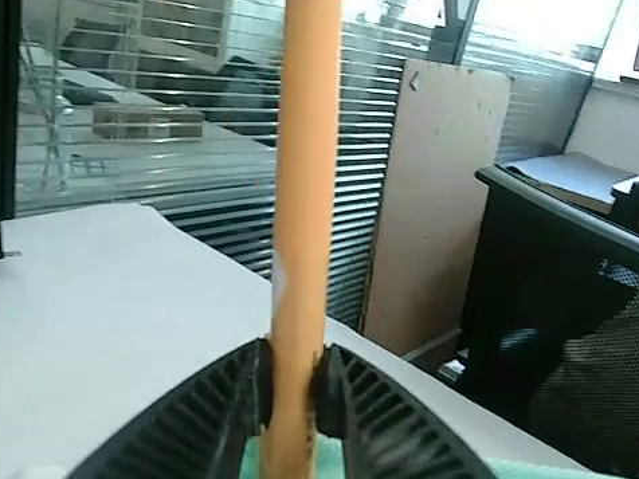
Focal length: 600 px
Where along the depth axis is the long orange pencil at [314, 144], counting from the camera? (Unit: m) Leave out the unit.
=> 0.130
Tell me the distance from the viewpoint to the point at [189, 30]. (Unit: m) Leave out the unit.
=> 0.858
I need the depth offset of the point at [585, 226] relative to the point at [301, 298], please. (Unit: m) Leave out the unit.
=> 0.427
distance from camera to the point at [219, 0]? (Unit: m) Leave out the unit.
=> 0.878
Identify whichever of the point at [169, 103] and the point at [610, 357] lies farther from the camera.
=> point at [169, 103]
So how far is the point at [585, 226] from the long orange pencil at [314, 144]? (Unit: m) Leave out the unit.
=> 0.496
